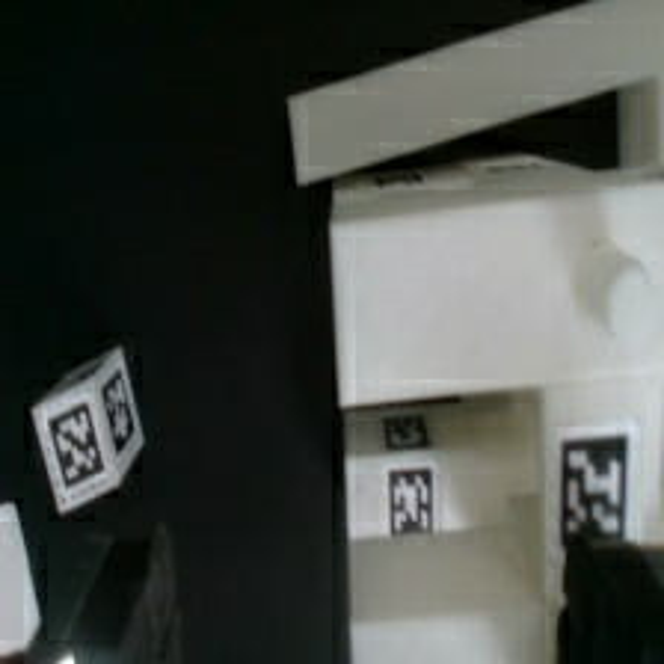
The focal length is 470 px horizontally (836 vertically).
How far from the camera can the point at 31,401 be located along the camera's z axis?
9.65 inches

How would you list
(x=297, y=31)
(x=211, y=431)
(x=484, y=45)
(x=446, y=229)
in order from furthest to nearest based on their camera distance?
(x=211, y=431)
(x=297, y=31)
(x=484, y=45)
(x=446, y=229)

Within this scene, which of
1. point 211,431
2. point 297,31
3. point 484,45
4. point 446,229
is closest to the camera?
point 446,229

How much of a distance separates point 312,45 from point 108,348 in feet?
0.441

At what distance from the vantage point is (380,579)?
158mm

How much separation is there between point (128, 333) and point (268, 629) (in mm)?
117

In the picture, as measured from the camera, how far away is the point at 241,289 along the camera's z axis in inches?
9.27

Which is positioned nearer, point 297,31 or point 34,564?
point 297,31

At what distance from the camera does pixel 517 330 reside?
13.3cm

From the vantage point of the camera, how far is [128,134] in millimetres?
226

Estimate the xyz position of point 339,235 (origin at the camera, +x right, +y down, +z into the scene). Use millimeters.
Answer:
(1, -14, 130)

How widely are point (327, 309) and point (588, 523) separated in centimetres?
13.0

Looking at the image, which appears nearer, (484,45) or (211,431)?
(484,45)

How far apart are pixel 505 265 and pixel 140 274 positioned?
17.9 centimetres

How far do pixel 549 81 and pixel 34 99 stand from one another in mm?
234

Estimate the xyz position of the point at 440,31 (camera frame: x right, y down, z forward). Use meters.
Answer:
(0.048, -0.077, 0.217)

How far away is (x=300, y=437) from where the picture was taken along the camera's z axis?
0.806ft

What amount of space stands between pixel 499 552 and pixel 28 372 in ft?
0.762

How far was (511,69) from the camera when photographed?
0.627ft

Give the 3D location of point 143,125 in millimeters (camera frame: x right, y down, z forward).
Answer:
(-93, -54, 225)

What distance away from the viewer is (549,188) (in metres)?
0.133

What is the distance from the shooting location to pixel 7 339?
241mm
